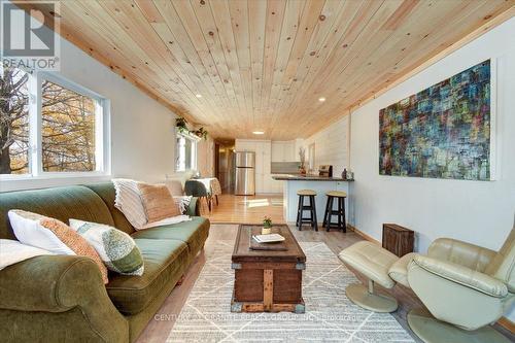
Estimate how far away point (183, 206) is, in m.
3.205
